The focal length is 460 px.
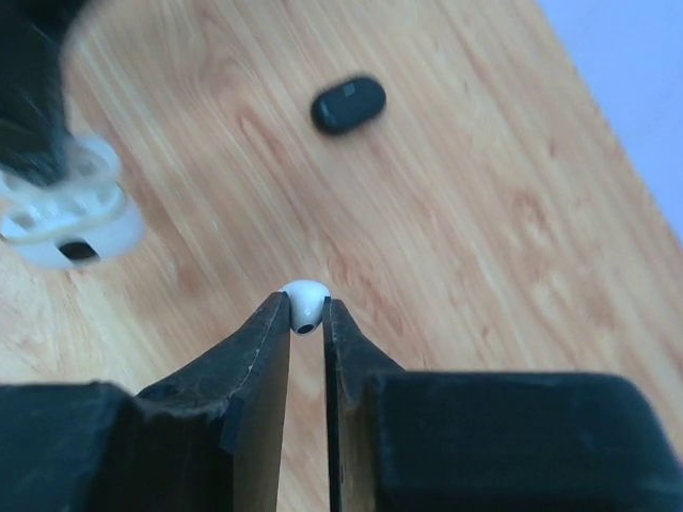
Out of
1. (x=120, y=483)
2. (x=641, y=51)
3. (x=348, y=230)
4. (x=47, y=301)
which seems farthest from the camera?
(x=641, y=51)

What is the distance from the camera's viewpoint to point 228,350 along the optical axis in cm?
9.7

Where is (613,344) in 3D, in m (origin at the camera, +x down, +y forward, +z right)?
(0.082, 0.432, 0.251)

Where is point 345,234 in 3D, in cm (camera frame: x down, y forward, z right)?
(-1.7, 35.5, 0.3)

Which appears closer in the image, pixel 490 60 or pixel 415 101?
pixel 415 101

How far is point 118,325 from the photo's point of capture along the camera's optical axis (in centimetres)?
28.7

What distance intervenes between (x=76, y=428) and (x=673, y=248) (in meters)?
0.58

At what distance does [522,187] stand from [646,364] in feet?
0.68

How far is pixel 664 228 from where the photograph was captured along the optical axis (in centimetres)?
48.3

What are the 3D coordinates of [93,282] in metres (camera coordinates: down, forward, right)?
(0.017, 0.286, -0.159)

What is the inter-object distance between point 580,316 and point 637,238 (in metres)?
0.12

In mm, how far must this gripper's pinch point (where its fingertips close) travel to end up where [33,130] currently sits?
116

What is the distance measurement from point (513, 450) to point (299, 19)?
0.40 m

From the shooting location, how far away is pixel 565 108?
463mm

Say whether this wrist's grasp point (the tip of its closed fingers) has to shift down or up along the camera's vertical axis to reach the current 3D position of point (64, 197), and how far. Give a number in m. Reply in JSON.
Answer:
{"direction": "up", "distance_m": 0.042}

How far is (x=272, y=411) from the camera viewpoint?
102 mm

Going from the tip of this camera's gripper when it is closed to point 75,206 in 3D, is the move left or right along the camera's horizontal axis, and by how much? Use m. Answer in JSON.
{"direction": "left", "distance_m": 0.098}

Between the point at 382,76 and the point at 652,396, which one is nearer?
the point at 382,76

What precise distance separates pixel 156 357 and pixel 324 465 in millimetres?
137

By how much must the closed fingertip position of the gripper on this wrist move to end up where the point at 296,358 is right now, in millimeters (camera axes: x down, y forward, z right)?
(56, 175, -21)

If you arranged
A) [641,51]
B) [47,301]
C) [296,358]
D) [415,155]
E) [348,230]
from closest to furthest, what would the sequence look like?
[47,301] → [296,358] → [348,230] → [415,155] → [641,51]

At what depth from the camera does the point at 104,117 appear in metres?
0.31

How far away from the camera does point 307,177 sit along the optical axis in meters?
0.35

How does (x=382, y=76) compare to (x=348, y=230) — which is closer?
(x=348, y=230)

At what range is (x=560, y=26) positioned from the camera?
18.53 inches

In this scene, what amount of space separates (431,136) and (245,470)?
14.52 inches

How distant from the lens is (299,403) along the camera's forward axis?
320 millimetres
